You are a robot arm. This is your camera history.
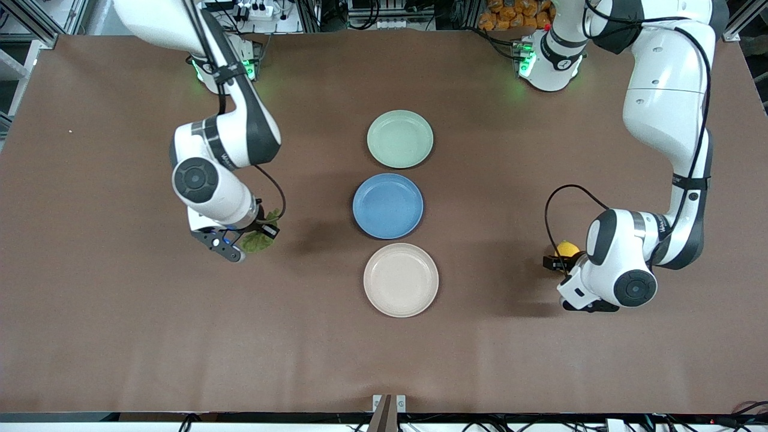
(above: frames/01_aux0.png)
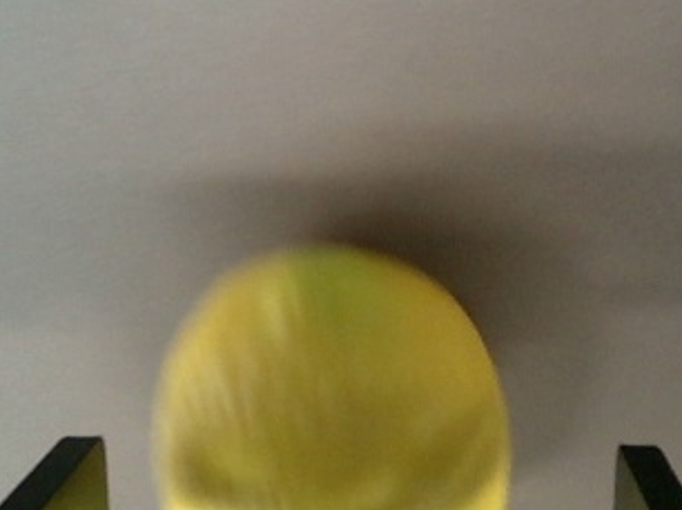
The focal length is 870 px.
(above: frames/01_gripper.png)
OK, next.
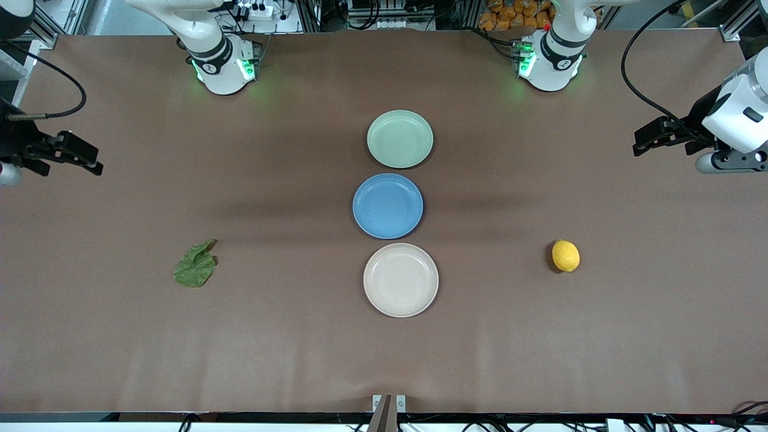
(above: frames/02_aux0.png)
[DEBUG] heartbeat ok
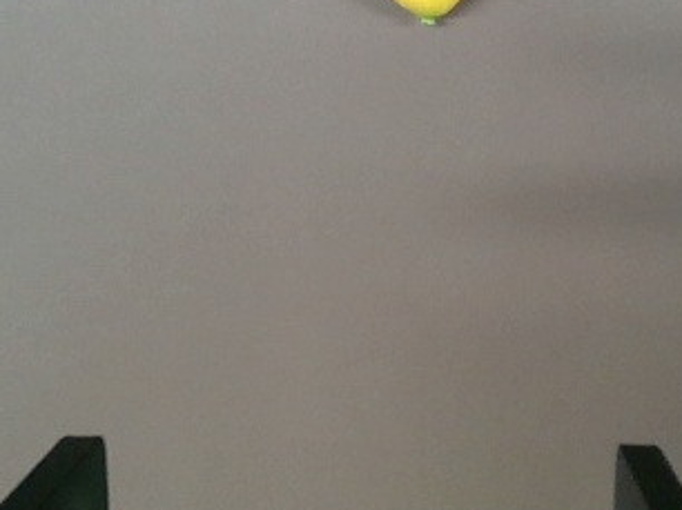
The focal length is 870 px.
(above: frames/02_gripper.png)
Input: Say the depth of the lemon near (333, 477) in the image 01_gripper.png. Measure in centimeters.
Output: about 13.6 cm
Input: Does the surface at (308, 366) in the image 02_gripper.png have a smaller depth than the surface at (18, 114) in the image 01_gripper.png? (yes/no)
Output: no
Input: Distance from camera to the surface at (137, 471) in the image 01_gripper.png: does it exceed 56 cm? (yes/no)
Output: no
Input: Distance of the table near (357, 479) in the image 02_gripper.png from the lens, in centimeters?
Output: about 66.7 cm
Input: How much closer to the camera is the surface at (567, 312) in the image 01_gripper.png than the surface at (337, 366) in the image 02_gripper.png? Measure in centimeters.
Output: 45.5 cm
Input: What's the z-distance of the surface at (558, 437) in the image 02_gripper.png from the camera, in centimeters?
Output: about 64.0 cm
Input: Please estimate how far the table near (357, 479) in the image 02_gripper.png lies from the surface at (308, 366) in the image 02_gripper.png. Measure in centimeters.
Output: about 9.9 cm
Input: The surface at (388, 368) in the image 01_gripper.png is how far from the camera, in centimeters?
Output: about 13.9 cm
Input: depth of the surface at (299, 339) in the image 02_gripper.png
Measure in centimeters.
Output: about 63.0 cm
